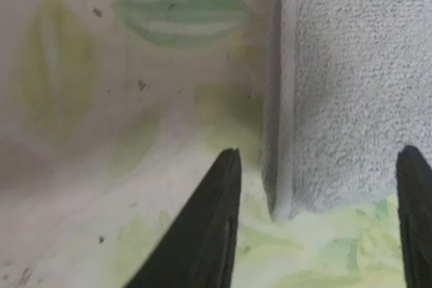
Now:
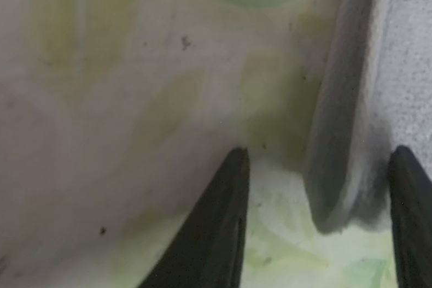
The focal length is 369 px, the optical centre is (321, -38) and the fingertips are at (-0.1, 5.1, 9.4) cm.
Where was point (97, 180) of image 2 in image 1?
[90, 200]
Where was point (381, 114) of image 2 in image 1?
[310, 120]
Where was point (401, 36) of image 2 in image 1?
[316, 53]
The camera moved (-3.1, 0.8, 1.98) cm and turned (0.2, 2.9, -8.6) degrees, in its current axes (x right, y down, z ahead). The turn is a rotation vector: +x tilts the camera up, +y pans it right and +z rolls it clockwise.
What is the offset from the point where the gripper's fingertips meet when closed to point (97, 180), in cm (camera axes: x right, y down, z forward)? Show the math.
Match in image 1: (90, 200)
Lens distortion: small
With the camera's turn undone = (90, 200) rotated by (-0.2, -2.9, 8.6) degrees = (28, 170)
Shift in x = 28 - 97 = -69 px
Pixels from centre = 28 - 321 = -293 px
Depth = (focal length * move right - pixels from centre * move ahead) / shift = (369 * (-3.1) - (-293) * 1.98) / (-69) = (-1143.9 - (-580.14)) / (-69) = -563.76 / (-69) = 8.2 cm
Right of the camera ~ -4.9 cm
Down from the camera ~ 4.5 cm
Offset = (right, down, depth) - fingertips = (-4.9, 4.5, 8.2) - (-0.1, 5.1, 9.4) = (-4.8, -0.6, -1.2) cm
Between the fingers? maybe
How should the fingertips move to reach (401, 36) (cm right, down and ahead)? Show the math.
Match in image 1: (316, 53)
Lens distortion: small
With the camera's turn undone = (316, 53) rotated by (-0.2, -2.9, 8.6) degrees = (284, 51)
Shift in x = 284 - 401 = -117 px
Pixels from centre = 284 - 321 = -37 px
Depth = (focal length * move right - pixels from centre * move ahead) / shift = (369 * (-3.1) - (-37) * 1.98) / (-117) = (-1143.9 - (-73.26)) / (-117) = -1070.64 / (-117) = 9.2 cm
Right of the camera = (x - centre x) * depth / focal length = (401 - 321) * 9.2 / 369 = 2.0 cm
Down from the camera = (y - centre y) * depth / focal length = (36 - (-38)) * 9.2 / 369 = 1.8 cm
Offset = (right, down, depth) - fingertips = (2.0, 1.8, 9.2) - (-0.1, 5.1, 9.4) = (2.1, -3.3, -0.2) cm
Between the fingers? no
